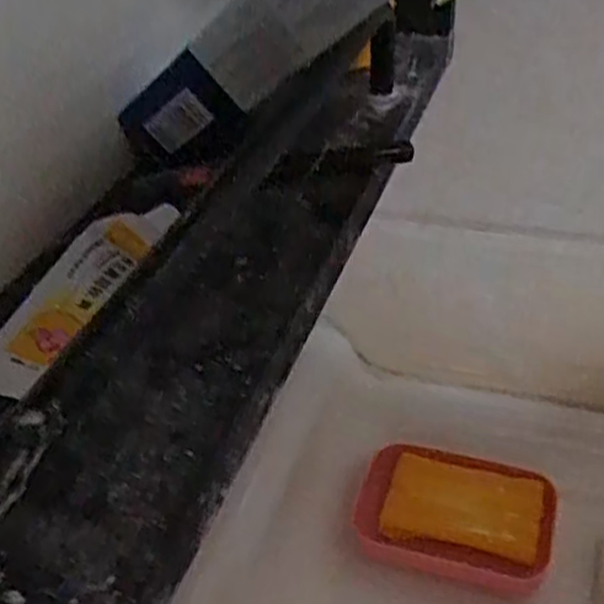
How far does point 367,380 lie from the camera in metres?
0.60

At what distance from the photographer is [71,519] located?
0.18 m

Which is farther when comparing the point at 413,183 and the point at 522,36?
the point at 413,183

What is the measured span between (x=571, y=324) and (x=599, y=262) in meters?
0.05

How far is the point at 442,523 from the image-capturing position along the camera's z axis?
524 mm

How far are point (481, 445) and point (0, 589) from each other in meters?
0.45

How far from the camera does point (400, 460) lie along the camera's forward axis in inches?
21.73

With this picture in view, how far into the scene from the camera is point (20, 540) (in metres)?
0.17

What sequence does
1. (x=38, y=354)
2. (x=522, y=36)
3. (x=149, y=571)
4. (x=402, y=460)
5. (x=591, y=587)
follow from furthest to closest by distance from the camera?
(x=402, y=460) → (x=591, y=587) → (x=522, y=36) → (x=38, y=354) → (x=149, y=571)

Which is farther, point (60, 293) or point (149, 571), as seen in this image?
point (60, 293)

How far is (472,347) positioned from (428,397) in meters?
0.06

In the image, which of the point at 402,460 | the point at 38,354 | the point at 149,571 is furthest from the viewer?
the point at 402,460

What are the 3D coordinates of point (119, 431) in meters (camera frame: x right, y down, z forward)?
(-0.047, 0.033, 0.198)

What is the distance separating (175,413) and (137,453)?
1.6cm

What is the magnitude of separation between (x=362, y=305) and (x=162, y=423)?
39.3cm

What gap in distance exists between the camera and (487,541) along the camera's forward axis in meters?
0.51

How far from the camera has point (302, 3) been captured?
0.39 meters

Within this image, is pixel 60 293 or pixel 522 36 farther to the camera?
pixel 522 36

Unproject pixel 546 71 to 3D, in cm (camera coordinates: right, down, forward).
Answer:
(14.4, -13.5, 46.0)

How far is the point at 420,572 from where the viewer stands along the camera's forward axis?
0.49m

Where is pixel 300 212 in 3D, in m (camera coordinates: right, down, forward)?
(0.000, -0.032, 0.281)

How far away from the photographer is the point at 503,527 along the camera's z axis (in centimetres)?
51.5

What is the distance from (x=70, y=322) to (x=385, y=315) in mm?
378
